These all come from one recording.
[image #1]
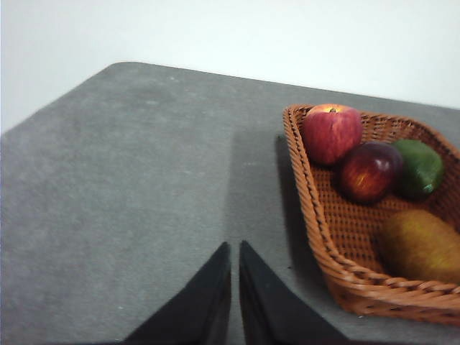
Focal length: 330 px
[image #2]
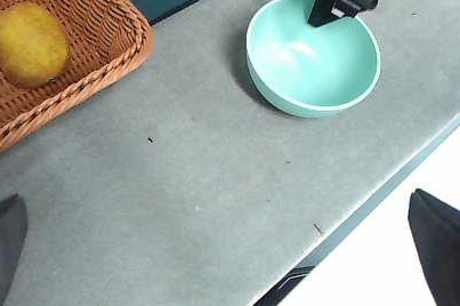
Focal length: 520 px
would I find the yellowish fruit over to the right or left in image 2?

left

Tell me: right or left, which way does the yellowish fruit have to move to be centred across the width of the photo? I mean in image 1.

left

